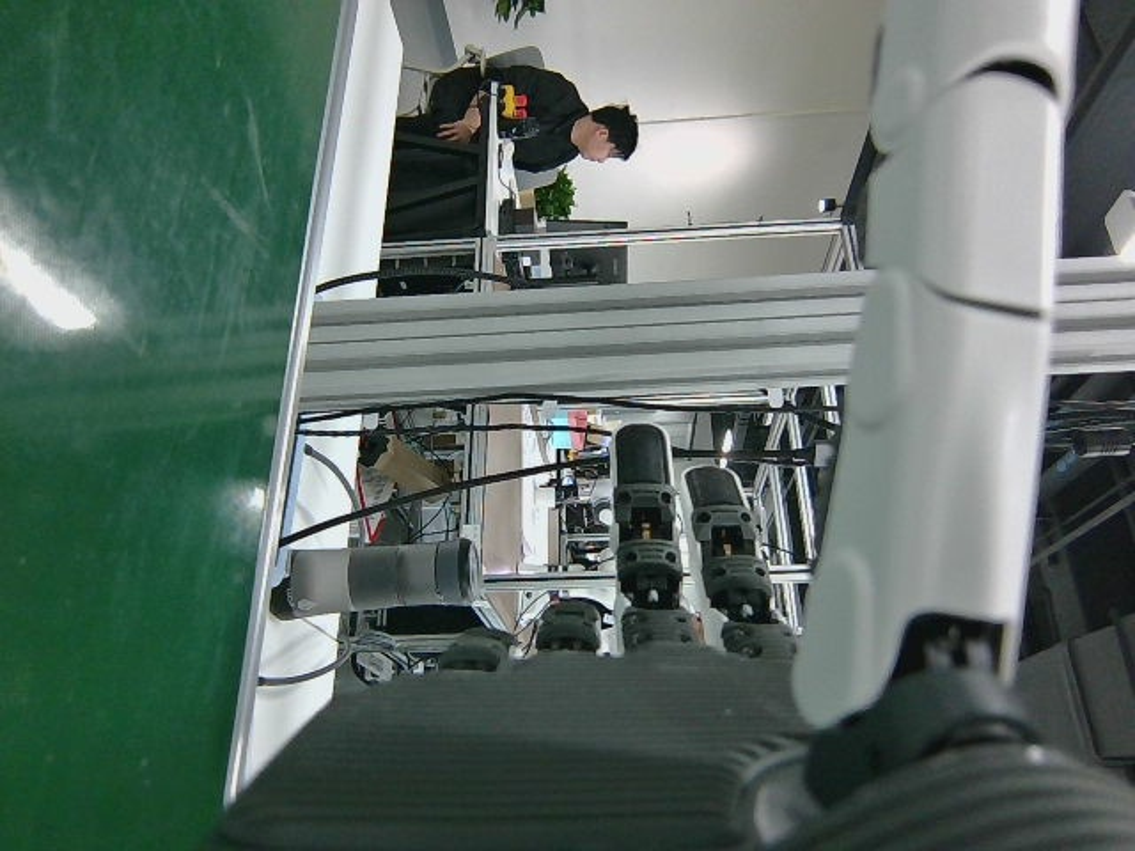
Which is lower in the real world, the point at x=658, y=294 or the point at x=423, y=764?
the point at x=423, y=764
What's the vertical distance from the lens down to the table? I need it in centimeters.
12.1 cm
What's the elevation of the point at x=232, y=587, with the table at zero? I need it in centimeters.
0.0 cm
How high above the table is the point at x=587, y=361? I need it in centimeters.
11.1 cm
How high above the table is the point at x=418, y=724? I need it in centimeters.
9.9 cm
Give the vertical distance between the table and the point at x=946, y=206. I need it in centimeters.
15.1 cm
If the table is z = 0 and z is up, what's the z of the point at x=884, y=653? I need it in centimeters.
14.3 cm
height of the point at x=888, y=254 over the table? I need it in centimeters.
14.7 cm
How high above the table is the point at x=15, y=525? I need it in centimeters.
0.0 cm
